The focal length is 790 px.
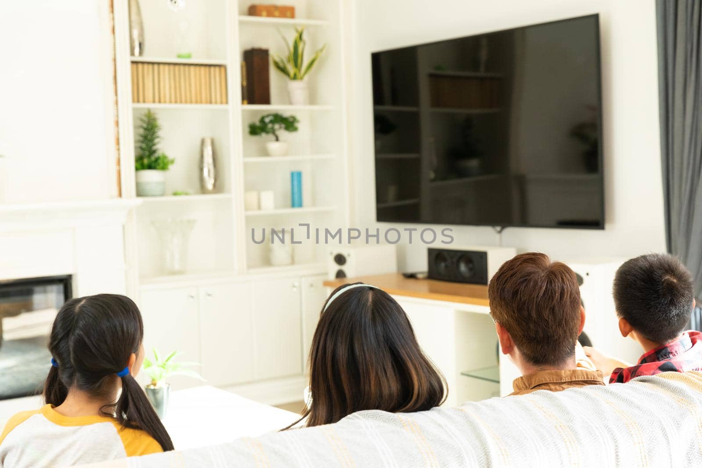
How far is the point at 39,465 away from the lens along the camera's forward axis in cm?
150

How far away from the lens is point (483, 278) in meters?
3.91

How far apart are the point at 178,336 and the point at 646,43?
110 inches

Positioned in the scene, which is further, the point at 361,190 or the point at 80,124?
the point at 361,190

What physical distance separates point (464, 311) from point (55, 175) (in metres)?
2.22

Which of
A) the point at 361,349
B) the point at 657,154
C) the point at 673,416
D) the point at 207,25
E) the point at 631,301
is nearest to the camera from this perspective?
the point at 673,416

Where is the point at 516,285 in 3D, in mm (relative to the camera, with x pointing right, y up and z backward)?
(309, -96, -1481)

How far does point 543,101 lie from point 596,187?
49cm

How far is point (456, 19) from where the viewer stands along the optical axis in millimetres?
4301

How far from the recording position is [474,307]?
354 cm

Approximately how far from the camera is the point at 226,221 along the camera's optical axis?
15.5 feet

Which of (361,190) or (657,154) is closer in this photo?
(657,154)

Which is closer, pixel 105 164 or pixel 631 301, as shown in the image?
pixel 631 301

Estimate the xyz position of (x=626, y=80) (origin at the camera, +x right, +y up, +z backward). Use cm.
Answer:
(119, 66, -343)

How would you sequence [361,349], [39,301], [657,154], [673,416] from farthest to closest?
[39,301]
[657,154]
[361,349]
[673,416]

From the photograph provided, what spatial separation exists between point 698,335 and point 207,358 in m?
3.13

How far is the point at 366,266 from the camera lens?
458 centimetres

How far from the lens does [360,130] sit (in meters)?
4.98

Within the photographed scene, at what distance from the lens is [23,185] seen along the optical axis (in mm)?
4086

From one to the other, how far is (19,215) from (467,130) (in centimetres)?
226

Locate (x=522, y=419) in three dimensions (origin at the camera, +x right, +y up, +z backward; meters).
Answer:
(0.24, -0.26, -1.09)

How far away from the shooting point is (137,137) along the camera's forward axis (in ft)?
15.0

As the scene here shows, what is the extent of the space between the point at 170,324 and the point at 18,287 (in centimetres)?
81
